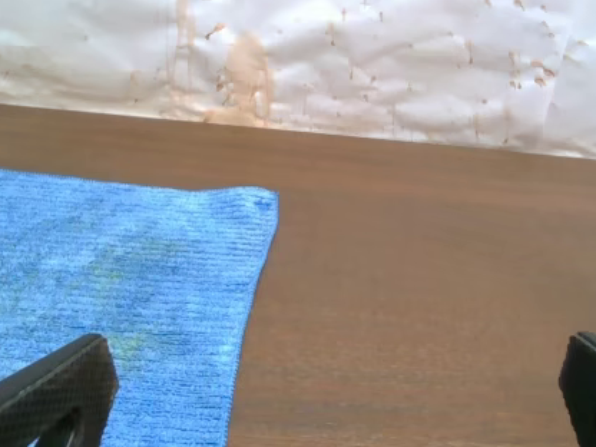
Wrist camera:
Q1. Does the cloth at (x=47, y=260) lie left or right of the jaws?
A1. left

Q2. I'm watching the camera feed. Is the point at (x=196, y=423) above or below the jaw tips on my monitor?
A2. below

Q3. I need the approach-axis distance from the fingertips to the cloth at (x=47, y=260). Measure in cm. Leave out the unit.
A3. 21.1

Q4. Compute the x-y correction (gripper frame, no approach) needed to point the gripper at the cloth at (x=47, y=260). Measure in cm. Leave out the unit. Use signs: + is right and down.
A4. -23.1, 13.4

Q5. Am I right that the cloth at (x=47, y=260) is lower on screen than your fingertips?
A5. no

